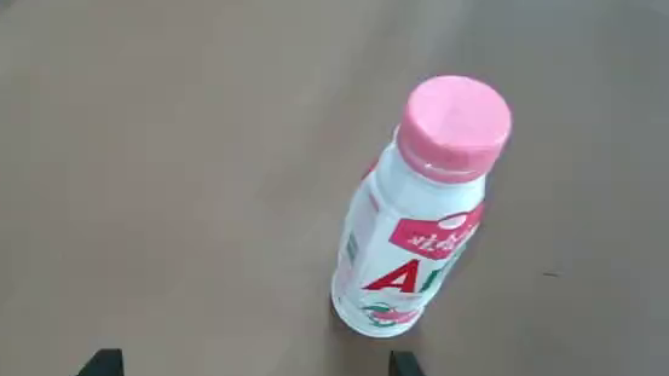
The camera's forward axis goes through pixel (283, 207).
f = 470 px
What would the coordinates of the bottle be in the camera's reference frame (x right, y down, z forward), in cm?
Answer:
(5.7, -0.3, 19.8)
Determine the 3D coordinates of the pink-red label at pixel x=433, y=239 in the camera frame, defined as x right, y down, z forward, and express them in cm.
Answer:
(6.7, 1.5, 21.1)
